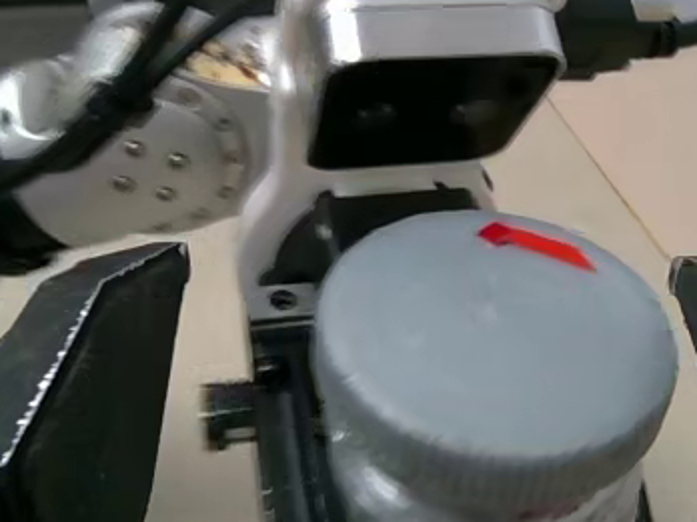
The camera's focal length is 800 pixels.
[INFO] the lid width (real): 1.7 inches
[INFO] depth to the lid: 3.8 inches
